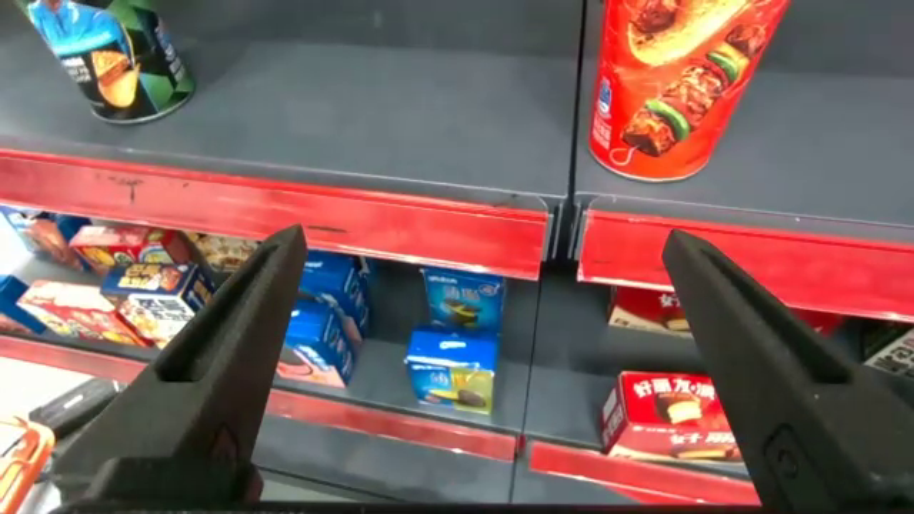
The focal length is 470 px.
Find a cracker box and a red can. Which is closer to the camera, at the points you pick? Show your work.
Cracker box: pixel (452, 357), depth ≈ 48.7 cm
Red can: pixel (683, 44), depth ≈ 19.1 cm
Compare the depths: 19.1 < 48.7
Answer: red can
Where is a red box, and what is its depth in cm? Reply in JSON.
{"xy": [664, 420], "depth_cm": 44.1}
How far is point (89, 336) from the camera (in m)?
0.608
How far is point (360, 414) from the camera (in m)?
0.567
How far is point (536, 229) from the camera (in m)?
0.247
